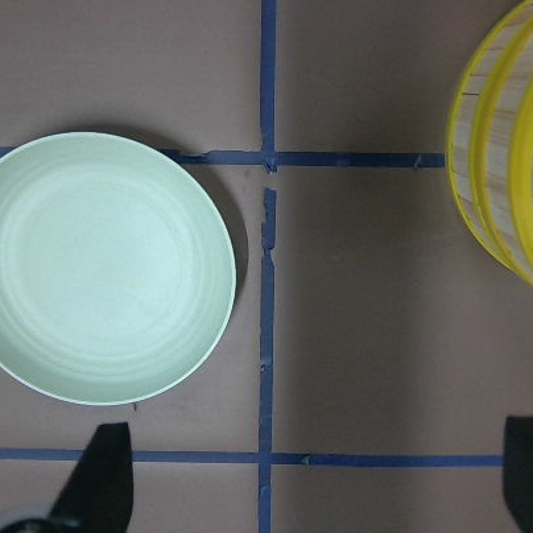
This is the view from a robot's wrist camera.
Prompt: Distance from the jaw tips to the pale green round plate at (94, 268) along the approach axis? I need it in inches. Round it. Reply in plain English.
Response: It's 12 inches.

Prompt: Does the end effector need a leftward or rightward shift to align with the pale green round plate at (94, 268)? Reply in plain English.
Response: Left, as far as I can tell.

Prompt: How far ahead along the tool axis is the yellow-rimmed round steamer tray at (509, 77) from the TCP? I need it in inches. Round it. Reply in plain English.
Response: Approx. 8 inches.

Prompt: Tell me whether the yellow-rimmed round steamer tray at (509, 77) sits left of the fingers. Reply YES or NO.
Response: NO

Prompt: Does the hand have to go higher or lower in its camera image to point at the yellow-rimmed round steamer tray at (509, 77)? Reply in plain English.
Response: Up, toward the yellow-rimmed round steamer tray at (509, 77).

